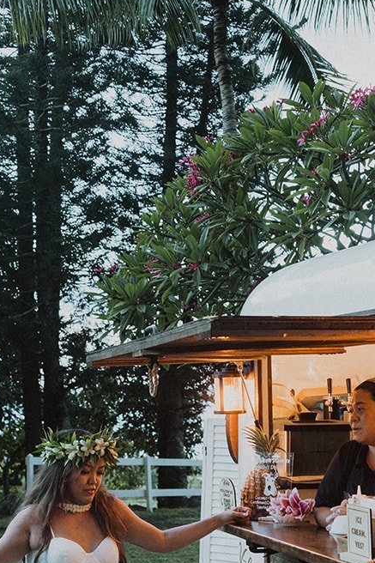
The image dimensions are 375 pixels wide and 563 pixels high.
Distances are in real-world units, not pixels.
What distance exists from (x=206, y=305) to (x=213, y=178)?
991 mm

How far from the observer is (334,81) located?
54.3 ft

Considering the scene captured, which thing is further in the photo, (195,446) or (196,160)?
(195,446)

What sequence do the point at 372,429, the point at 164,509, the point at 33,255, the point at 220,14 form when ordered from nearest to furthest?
the point at 372,429 < the point at 220,14 < the point at 164,509 < the point at 33,255

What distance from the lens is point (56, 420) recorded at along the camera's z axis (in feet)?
76.0

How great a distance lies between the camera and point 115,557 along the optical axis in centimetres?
431

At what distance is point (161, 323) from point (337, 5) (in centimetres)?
917

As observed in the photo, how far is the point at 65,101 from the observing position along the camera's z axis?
23.8m

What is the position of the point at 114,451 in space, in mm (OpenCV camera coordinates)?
(-305, 714, 4361)

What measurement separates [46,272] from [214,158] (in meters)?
15.4

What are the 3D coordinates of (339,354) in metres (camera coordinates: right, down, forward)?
(0.92, 0.45, 6.41)

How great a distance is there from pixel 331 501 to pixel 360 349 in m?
1.79

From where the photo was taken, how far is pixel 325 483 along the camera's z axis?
4.83 meters

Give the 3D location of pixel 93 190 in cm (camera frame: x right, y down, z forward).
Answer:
(-214, -205, 2406)

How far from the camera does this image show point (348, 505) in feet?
12.3

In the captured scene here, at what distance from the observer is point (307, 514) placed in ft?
15.8

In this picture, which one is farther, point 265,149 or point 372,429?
point 265,149

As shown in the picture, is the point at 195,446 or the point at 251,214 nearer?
the point at 251,214

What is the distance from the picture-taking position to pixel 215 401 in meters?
5.61

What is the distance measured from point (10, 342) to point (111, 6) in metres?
9.87

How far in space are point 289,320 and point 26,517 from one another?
146 centimetres

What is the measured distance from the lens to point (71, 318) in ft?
77.9

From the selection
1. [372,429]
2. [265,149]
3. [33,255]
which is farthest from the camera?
[33,255]
